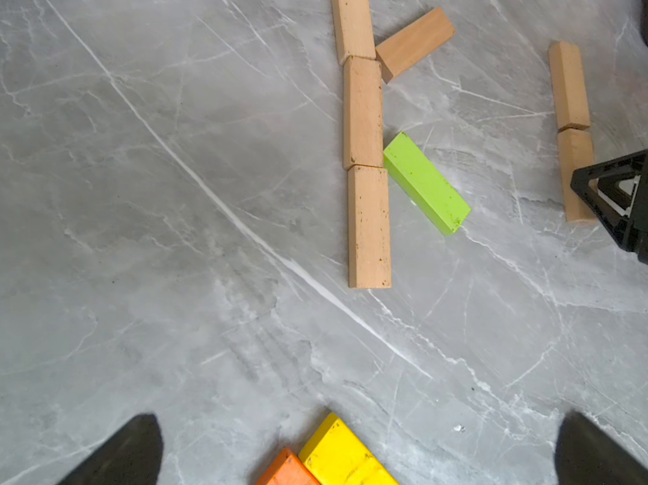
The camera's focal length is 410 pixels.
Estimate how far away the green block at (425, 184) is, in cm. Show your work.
True size ≈ 7.4 cm
Opposite edges: (389, 144), (460, 224)
Size in pixels = sqrt((460 - 389)^2 + (224 - 144)^2) = 107 px
Distance from the camera = focal length * true size / size in pixels = 410 * 7.4 / 107 = 28.4 cm
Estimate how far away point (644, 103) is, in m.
0.42
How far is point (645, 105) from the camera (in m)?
0.42
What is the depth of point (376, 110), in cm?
28.3
